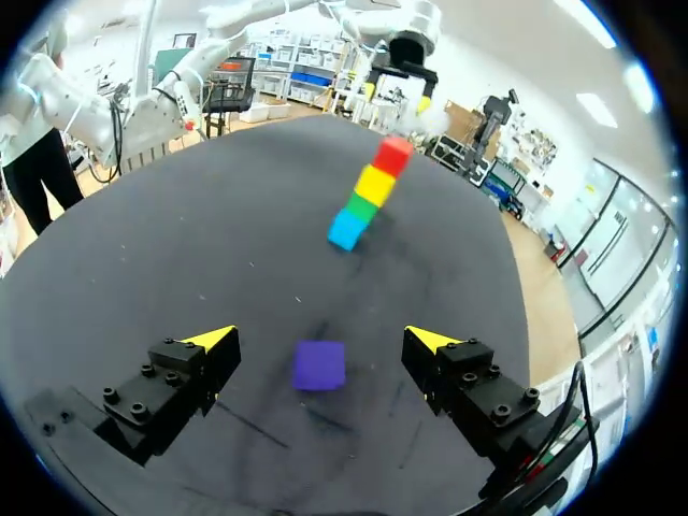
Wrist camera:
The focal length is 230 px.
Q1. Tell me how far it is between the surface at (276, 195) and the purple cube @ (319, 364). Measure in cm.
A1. 23.1 cm

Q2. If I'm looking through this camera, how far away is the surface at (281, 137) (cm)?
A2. 45.3 cm

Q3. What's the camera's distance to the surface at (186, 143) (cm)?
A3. 184.3 cm

